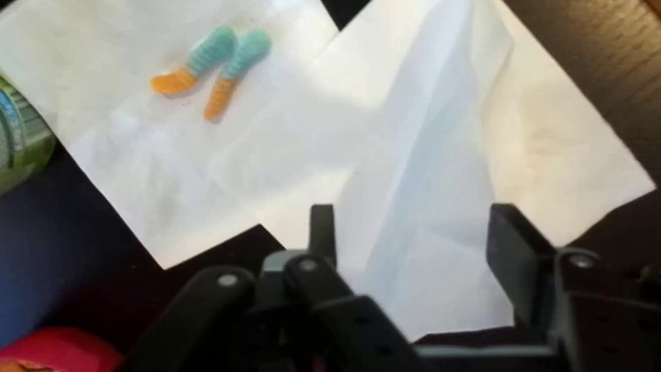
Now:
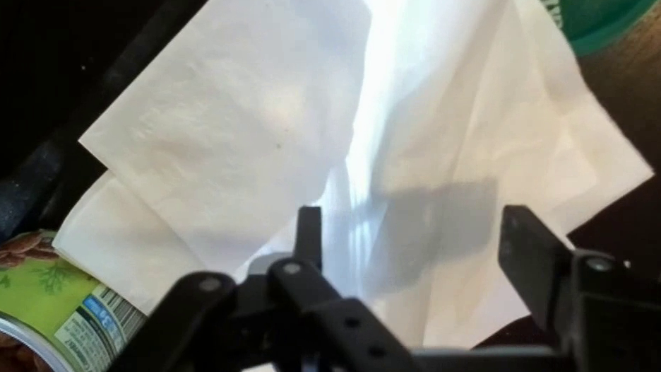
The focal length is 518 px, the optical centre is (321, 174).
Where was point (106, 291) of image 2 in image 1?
[15, 92]
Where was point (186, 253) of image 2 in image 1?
[88, 79]
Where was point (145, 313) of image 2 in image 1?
[48, 123]
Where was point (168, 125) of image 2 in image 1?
out of view
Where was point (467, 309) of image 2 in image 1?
[305, 169]
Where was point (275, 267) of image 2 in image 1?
on the gripper
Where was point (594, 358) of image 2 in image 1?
on the gripper
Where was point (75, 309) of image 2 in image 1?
out of view
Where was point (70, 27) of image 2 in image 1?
out of view
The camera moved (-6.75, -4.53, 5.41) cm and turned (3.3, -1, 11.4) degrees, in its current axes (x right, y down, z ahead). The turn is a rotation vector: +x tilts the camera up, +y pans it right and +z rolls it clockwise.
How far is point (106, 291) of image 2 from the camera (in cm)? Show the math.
Match in image 1: (15, 92)
Lens distortion: small
Corrected for the turn = (15, 92) rotated by (-3.3, 1, -11.4) degrees = (21, 183)
Disparity in y = 183 − 291 = -108 px
Pixels from centre = 183 − 174 = 9 px
Depth = (focal length × move down − pixels from centre × move ahead) ÷ disparity = (518 × (-4.53) − 9 × 5.41) ÷ (-108) = (-2346.54 − 48.69) ÷ (-108) = -2395.23 ÷ (-108) = 22.2 cm
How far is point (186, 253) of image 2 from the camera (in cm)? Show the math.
Match in image 1: (88, 79)
Lens distortion: small
Corrected for the turn = (88, 79) rotated by (-3.3, 1, -11.4) degrees = (89, 156)
Disparity in x = 89 − 186 = -97 px
Pixels from centre = 89 − 321 = -232 px
Depth = (focal length × move right − pixels from centre × move ahead) ÷ disparity = (518 × (-6.75) − (-232) × 5.41) ÷ (-97) = (-3496.5 − (-1255.12)) ÷ (-97) = -2241.38 ÷ (-97) = 23.1 cm
